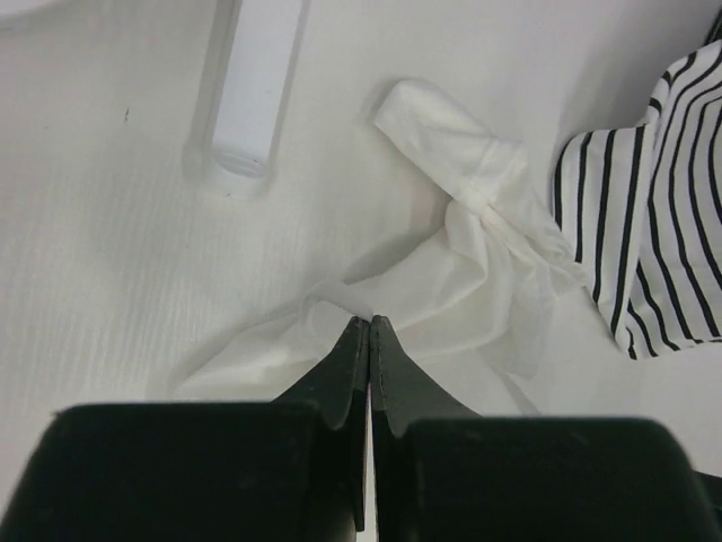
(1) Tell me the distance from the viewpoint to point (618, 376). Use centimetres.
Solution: About 41.9cm.
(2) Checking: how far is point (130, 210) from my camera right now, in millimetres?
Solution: Roughly 215mm from the viewpoint.
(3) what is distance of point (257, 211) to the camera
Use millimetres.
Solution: 245mm or so.
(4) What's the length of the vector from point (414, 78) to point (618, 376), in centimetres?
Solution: Approximately 33.8cm.
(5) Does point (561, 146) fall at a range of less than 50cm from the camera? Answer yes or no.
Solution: Yes
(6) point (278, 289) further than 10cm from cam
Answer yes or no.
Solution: Yes
